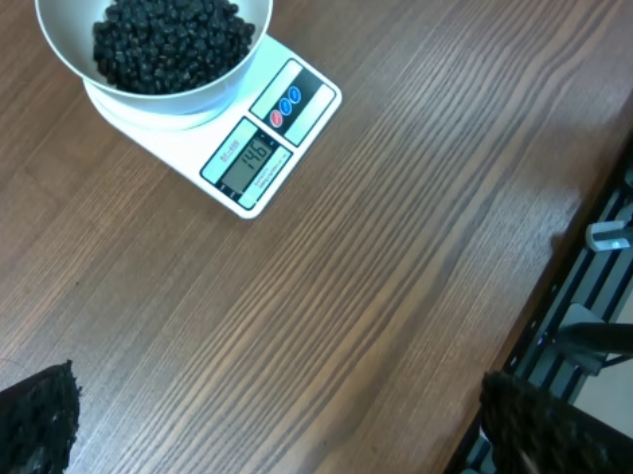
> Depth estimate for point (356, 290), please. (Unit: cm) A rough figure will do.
Roughly 39 cm.
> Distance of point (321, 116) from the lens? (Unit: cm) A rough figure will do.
Roughly 40 cm.
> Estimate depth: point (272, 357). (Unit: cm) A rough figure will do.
Roughly 37 cm.
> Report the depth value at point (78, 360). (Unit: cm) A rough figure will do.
Roughly 35 cm.
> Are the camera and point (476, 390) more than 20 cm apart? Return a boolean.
True
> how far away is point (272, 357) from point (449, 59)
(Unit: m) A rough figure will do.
Roughly 0.34 m.
